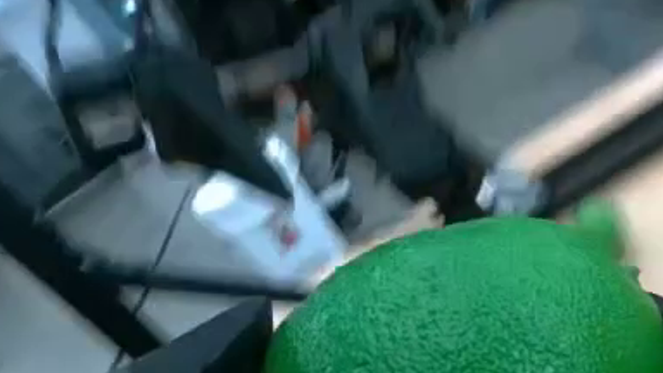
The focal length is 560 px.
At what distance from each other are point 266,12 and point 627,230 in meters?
0.39

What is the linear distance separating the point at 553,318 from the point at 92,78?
221 mm

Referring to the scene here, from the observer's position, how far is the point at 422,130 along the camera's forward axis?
531 mm

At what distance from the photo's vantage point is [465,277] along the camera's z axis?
8.2 cm

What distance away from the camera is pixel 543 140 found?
2.299ft

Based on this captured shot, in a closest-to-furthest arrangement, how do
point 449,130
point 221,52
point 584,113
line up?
point 221,52
point 449,130
point 584,113

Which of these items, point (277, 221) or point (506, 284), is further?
point (277, 221)

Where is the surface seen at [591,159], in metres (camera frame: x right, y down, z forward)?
(0.285, -0.030, 0.587)

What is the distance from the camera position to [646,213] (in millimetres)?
496

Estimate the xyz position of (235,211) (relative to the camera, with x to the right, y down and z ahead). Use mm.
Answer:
(-379, 105, 2306)

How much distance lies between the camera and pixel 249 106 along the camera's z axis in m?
0.29

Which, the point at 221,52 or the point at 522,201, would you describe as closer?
the point at 221,52

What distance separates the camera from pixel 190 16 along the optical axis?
280 millimetres

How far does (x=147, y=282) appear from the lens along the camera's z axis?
22.13 inches

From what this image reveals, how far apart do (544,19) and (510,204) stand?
10.929 ft

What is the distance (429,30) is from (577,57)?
1.64 m

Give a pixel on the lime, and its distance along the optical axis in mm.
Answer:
(463, 372), 72 mm

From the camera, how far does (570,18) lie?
3.26m
